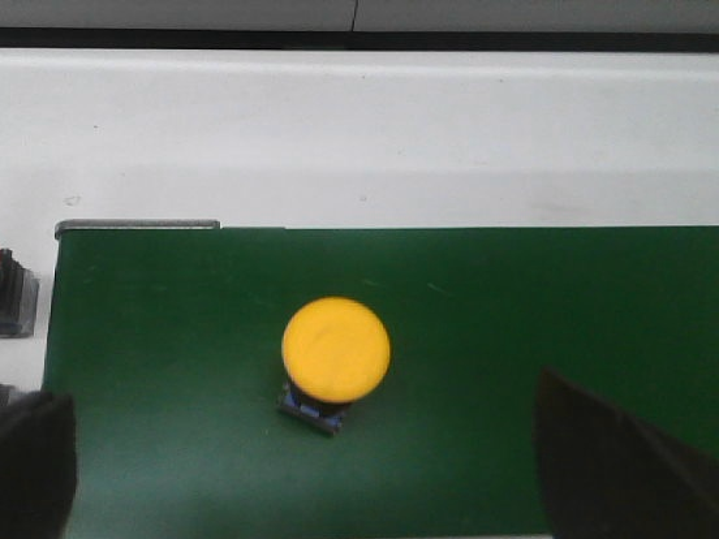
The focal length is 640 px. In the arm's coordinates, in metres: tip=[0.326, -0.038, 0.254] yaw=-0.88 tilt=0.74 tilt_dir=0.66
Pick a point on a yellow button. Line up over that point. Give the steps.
Yellow button: at (335, 341)
Where the gripper would land: (278, 511)
Offset right in the image ≈ 0.017 m
Offset up in the image ≈ 0.057 m
Image right, in the arm's axes = (cos(yaw), sin(yaw)) = (cos(-0.88), sin(-0.88)) = (0.637, -0.771)
Image up, in the arm's axes = (-sin(yaw), cos(yaw)) = (0.771, 0.637)
Move = offset right × image right + offset up × image up = 0.017 × (0.637, -0.771) + 0.057 × (0.771, 0.637) = (0.055, 0.023) m
Goal = tip + move = (0.326, -0.038) + (0.055, 0.023) = (0.381, -0.015) m
Length of the move = √(0.055² + 0.023²) = 0.060 m
Lined up to begin with (within 0.02 m)? 0.060 ≥ 0.02, so no
